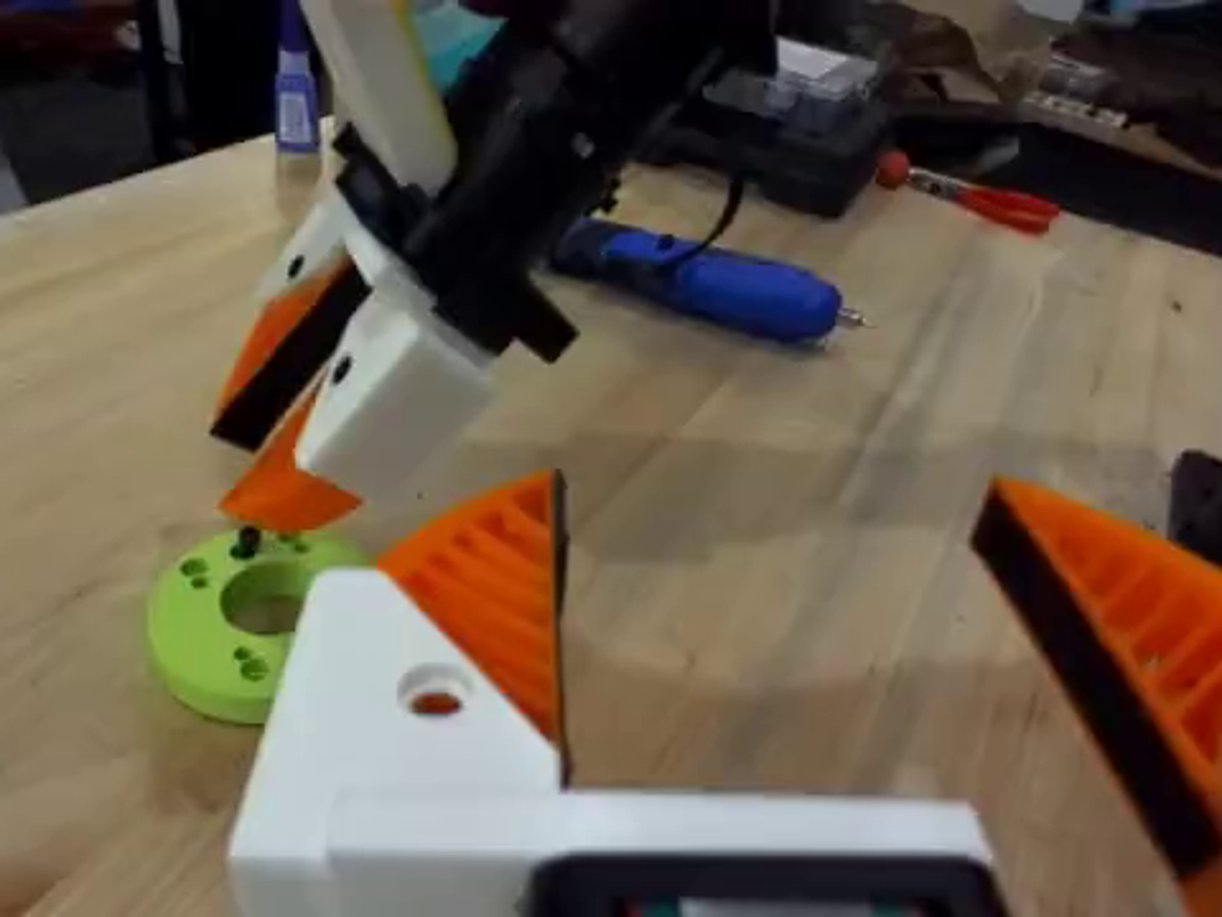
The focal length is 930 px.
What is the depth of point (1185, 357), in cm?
66.3
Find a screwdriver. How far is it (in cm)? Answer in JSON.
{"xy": [759, 296], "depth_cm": 57.8}
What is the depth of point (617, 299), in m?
0.62
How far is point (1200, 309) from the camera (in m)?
0.73
